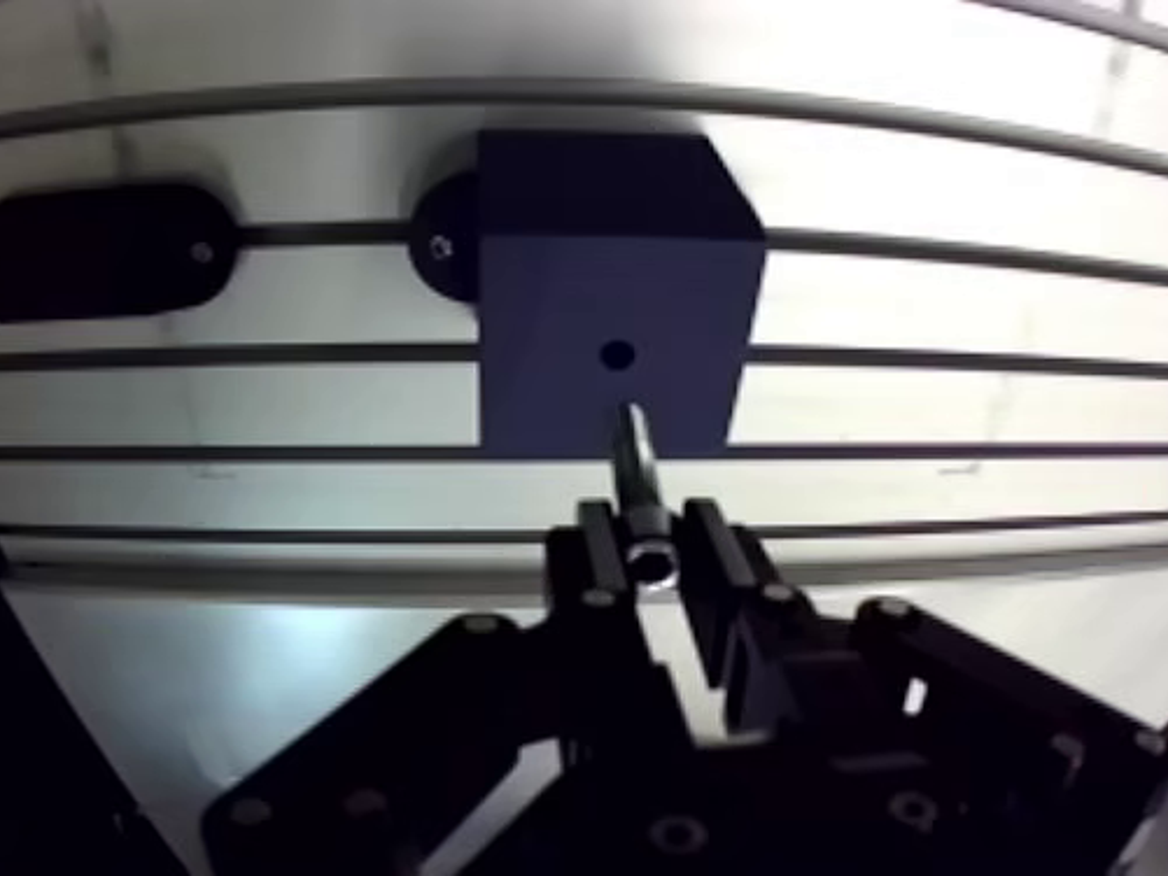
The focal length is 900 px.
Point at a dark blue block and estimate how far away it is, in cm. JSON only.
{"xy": [618, 292], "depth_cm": 22.8}
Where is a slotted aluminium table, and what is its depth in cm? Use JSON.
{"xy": [1045, 327], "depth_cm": 31.6}
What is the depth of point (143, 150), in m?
0.268
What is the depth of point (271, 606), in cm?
40.7
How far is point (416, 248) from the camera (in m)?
0.286
